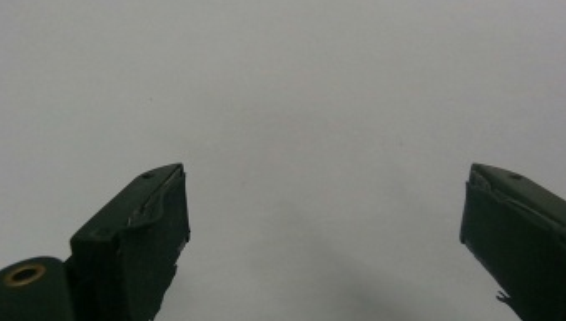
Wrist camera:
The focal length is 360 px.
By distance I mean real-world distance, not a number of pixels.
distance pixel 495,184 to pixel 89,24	0.20 m
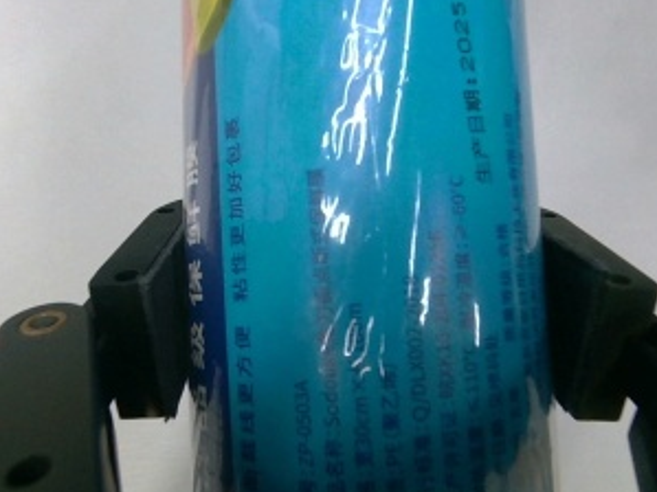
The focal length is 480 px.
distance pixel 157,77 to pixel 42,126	0.04 m
